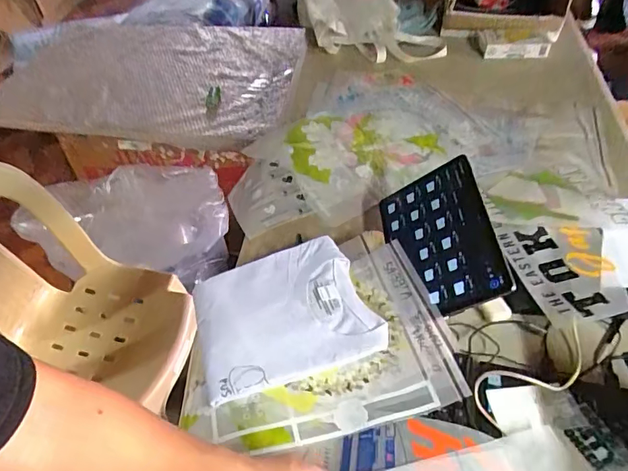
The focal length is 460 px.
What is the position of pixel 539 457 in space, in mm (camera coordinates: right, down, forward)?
(271, 269, 577)

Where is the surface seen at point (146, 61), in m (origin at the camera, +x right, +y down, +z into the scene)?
(-0.596, -0.620, 1.581)

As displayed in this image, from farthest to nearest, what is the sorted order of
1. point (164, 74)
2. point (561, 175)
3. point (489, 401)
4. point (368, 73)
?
point (164, 74) > point (368, 73) > point (561, 175) > point (489, 401)

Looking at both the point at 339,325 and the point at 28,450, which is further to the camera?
the point at 339,325

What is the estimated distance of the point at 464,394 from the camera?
0.611 metres

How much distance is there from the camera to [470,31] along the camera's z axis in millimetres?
1281

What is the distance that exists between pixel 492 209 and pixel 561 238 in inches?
4.58

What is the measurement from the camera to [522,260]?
2.493 feet

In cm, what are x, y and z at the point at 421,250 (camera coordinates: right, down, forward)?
(16.6, 2.3, 72.7)

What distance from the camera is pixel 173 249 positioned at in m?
1.347

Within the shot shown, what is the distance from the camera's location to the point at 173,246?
1344 mm

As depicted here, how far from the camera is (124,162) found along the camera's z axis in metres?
1.441

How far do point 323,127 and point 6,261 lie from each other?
840 millimetres

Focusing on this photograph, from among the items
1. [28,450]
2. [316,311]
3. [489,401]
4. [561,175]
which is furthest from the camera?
[561,175]

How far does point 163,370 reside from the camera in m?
1.084

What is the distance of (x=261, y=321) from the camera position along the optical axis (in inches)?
27.64

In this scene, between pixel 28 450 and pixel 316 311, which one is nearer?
pixel 28 450

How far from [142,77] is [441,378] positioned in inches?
52.07

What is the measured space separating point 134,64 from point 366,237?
115.9 cm

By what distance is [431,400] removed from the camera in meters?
0.613

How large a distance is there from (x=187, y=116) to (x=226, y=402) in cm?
87.9

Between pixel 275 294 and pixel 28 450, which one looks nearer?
pixel 28 450

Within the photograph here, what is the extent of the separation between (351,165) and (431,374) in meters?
0.490
